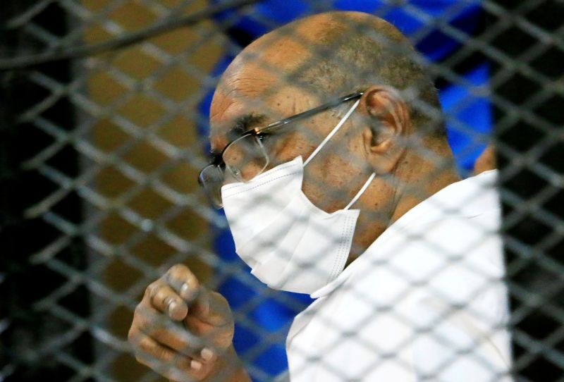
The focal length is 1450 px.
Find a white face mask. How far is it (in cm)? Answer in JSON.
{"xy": [289, 228], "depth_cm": 117.3}
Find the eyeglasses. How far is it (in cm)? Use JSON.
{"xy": [250, 153], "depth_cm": 114.5}
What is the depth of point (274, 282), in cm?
121.0
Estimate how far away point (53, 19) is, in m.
0.975
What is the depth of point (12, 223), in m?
0.890
